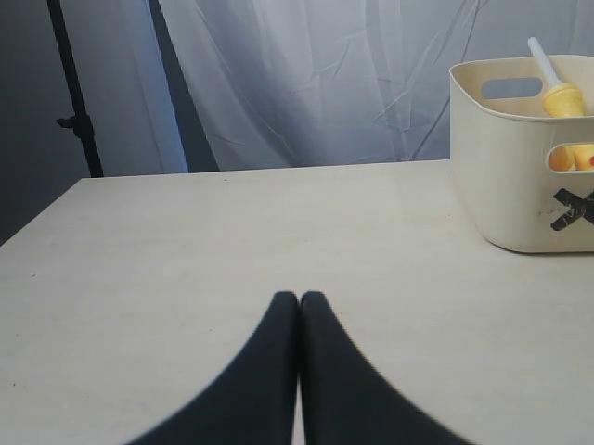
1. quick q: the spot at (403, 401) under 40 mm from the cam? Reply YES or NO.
NO
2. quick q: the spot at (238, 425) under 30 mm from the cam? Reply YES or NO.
NO
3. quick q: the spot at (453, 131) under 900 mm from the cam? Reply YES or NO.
YES
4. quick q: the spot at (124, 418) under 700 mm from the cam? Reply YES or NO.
YES
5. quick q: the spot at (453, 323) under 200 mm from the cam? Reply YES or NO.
NO
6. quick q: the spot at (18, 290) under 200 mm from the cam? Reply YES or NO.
NO
